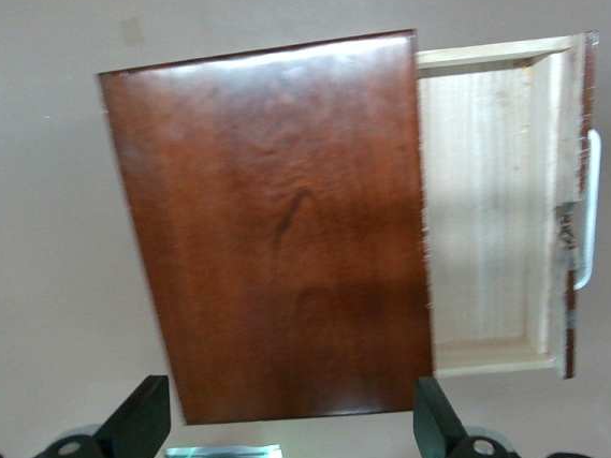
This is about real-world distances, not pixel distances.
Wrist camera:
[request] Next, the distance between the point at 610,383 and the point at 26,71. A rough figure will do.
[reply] Approximately 93 centimetres.
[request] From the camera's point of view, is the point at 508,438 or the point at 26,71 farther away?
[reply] The point at 508,438.
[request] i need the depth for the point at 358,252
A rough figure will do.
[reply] Approximately 36 centimetres.
